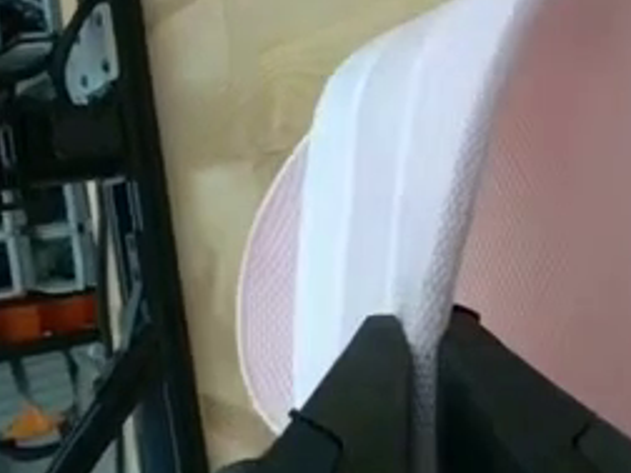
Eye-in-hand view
Order the surface at (429, 233) and the surface at (244, 181) by distance to the camera: which is closest? surface at (429, 233)
What's the depth to the surface at (386, 23) (meters)? Digits only. 0.306
Estimate how far the surface at (614, 341) lies from the surface at (194, 156) in the physical scene. I need it in meters. Digits only. 0.364
Please compare the surface at (194, 421) and the surface at (614, 341) and say which is nearer to the camera. surface at (614, 341)
Camera-to-surface at (599, 156) range (meters)? Digits only. 0.149
what is distance of the surface at (194, 156) to the camera
I need it in meters. Digits only. 0.486
Measure the surface at (194, 421) to the surface at (599, 156), straight line. I need it in meters. Digits only. 0.427
